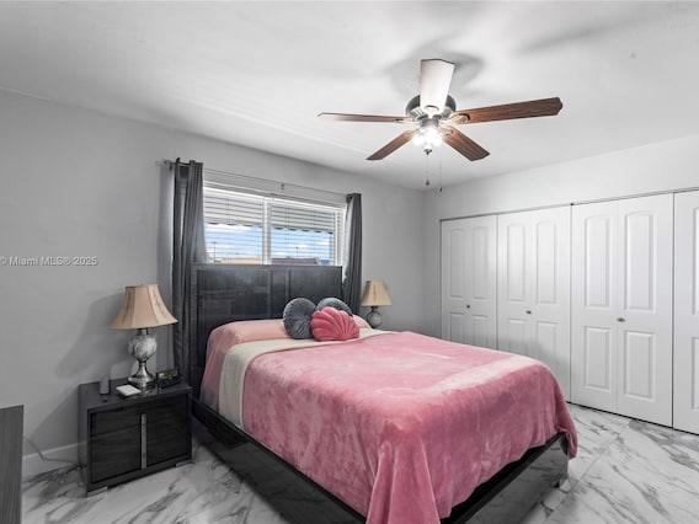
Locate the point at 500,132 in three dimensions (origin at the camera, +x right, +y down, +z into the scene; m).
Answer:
(1.23, -1.07, 3.12)

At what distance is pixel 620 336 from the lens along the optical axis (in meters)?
3.59

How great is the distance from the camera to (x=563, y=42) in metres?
1.89

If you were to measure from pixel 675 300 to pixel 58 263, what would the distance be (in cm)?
482

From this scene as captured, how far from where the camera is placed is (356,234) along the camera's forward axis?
420cm

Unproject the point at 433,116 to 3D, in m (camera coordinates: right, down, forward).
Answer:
(0.45, -0.79, 2.05)

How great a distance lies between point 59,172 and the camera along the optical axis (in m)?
2.45

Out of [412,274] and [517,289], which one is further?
[412,274]

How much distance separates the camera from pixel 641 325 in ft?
11.4

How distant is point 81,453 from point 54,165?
6.33ft

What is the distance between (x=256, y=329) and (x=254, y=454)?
938mm

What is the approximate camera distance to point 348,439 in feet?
5.41

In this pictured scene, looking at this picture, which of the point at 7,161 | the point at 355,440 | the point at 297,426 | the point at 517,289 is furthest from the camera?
the point at 517,289

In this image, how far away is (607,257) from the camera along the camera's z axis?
12.0 feet

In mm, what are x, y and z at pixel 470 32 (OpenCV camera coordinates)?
(565, -1076, 1777)

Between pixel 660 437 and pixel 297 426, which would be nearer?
pixel 297 426

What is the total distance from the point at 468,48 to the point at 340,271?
2512 millimetres

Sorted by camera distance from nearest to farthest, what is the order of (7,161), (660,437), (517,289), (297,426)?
(297,426) → (7,161) → (660,437) → (517,289)

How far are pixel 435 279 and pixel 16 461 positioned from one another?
458 centimetres

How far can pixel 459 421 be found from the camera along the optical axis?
169 cm

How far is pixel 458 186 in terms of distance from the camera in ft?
15.8

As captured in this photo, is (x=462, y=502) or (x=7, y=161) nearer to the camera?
(x=462, y=502)

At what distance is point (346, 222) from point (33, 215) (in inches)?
109
